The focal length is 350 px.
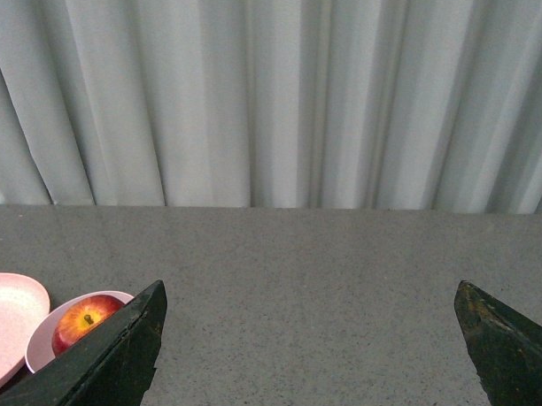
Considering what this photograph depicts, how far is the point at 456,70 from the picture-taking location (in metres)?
0.59

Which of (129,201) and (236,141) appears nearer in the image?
(236,141)

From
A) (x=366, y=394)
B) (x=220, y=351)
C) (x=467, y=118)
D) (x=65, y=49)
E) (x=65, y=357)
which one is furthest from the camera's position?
(x=467, y=118)

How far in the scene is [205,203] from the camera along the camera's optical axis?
0.73 meters

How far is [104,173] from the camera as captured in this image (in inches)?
27.58

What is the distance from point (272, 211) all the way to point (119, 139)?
0.32 metres

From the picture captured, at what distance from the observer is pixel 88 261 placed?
574mm

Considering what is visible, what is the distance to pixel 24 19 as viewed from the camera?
1.808ft

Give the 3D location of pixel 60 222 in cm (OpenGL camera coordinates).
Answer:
(-40.6, -3.8, -68.0)

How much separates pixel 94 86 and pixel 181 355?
454mm

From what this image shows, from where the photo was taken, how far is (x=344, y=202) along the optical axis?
0.74m

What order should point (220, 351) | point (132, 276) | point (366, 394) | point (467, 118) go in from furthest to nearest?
point (467, 118), point (132, 276), point (220, 351), point (366, 394)

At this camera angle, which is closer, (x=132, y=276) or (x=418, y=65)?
(x=132, y=276)

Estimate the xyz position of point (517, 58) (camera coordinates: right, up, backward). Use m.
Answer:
(0.405, 0.237, -0.574)

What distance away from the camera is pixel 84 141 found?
0.67 metres

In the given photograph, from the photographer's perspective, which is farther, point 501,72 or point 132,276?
point 501,72

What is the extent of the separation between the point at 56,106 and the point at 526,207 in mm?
919

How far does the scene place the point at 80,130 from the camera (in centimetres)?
66.3

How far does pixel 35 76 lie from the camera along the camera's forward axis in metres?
0.59

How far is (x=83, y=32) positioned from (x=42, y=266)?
37.5 cm

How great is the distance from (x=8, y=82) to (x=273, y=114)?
1.462 feet

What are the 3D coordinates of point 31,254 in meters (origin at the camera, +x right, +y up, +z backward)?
(-0.404, -0.087, -0.592)

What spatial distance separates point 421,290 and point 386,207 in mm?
280
